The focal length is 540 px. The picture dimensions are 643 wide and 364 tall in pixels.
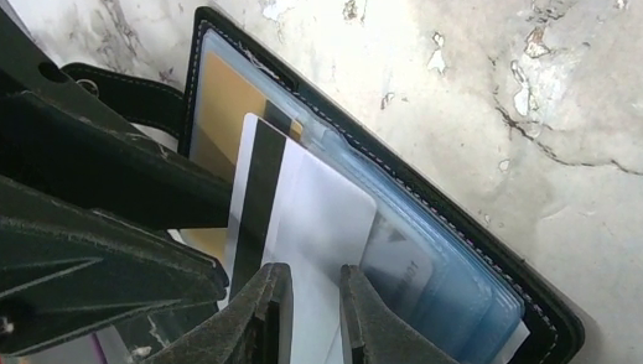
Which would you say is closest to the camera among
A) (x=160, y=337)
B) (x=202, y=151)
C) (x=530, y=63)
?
(x=530, y=63)

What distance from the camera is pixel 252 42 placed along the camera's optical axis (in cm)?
17.4

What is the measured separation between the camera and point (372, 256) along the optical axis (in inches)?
5.66

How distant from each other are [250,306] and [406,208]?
0.047 meters

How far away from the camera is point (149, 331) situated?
0.311 meters

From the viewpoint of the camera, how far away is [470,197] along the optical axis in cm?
12.3

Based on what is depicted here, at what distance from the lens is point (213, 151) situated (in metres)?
0.195

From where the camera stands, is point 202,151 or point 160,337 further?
point 160,337

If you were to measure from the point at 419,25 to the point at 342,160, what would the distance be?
0.041 meters

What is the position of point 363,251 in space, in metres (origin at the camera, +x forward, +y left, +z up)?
(0.146, -0.012, -0.019)

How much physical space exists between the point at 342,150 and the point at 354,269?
0.033m

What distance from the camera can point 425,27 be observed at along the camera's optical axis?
0.405 feet

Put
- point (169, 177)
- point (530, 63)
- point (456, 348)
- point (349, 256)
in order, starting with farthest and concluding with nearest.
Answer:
1. point (169, 177)
2. point (349, 256)
3. point (456, 348)
4. point (530, 63)

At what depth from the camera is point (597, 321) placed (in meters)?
0.105

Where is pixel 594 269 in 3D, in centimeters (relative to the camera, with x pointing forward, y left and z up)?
(10.4, -5.4, -1.7)

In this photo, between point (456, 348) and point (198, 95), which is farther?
point (198, 95)

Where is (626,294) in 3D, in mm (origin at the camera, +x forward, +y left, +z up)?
(99, -58, -21)

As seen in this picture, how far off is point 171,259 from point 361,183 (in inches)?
2.34

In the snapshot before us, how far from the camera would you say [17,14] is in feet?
1.293

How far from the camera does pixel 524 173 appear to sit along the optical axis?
11.1 centimetres

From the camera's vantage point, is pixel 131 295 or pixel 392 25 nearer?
pixel 392 25

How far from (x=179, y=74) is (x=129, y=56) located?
0.161ft

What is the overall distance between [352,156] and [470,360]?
59 mm
